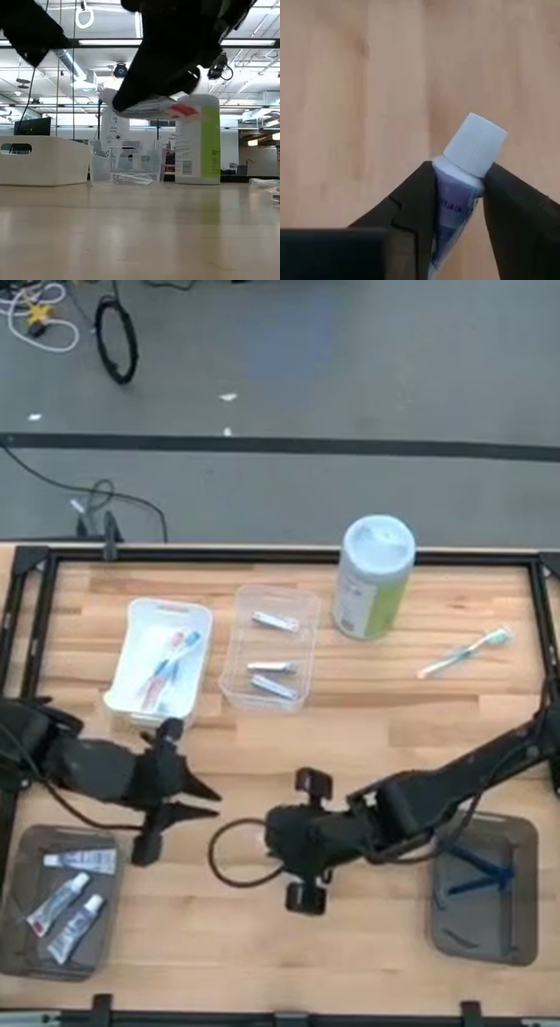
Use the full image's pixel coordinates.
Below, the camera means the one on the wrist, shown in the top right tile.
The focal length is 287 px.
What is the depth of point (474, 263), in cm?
17.2
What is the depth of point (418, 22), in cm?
23.4
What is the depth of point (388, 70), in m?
0.220
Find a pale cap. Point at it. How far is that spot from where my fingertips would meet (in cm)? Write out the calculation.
Where the fingertips would meet: pixel (465, 172), depth ≈ 10.9 cm
Pale cap: pixel (472, 143), depth ≈ 9.6 cm
Ahead = object depth - fingertip depth = 9.6 - 10.9 = -1.3 cm
Right of the fingertips ≈ 0.1 cm
Down from the fingertips ≈ -1.2 cm
Straight-line distance = √(ahead² + right² + down²) = √((-1.3)² + 0.1² + (-1.2)²) = 1.8 cm
